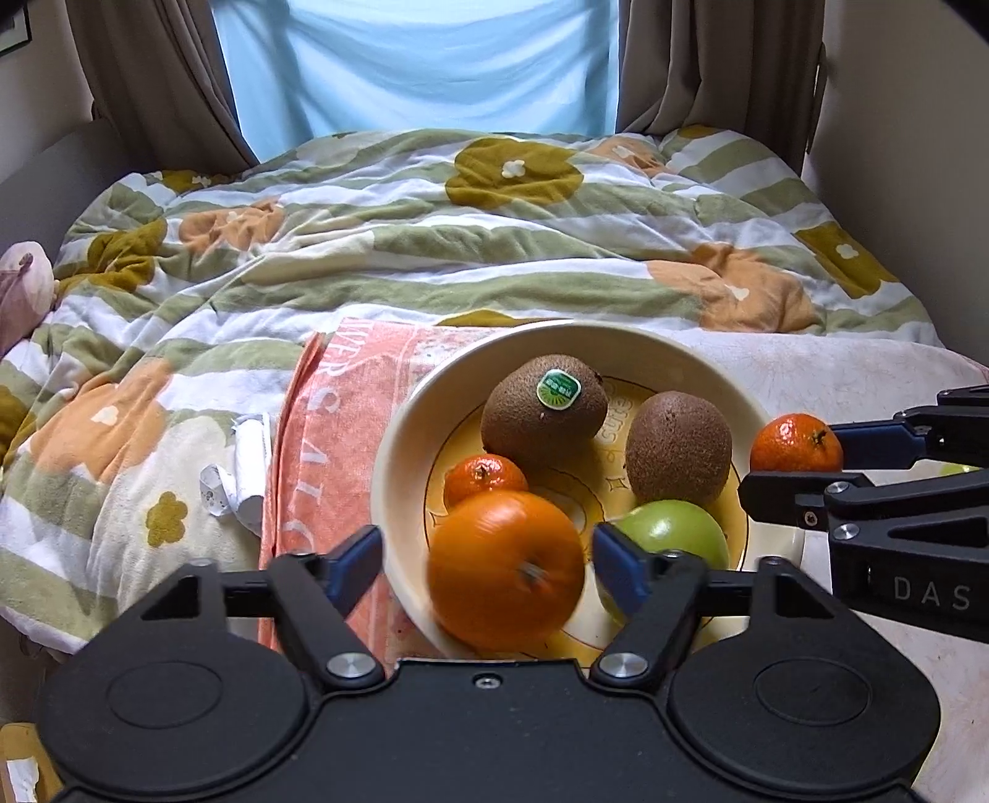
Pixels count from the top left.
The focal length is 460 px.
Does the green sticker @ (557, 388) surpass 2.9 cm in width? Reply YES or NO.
NO
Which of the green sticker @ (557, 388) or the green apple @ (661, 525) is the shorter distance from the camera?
green apple
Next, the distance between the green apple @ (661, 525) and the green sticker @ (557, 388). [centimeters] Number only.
8
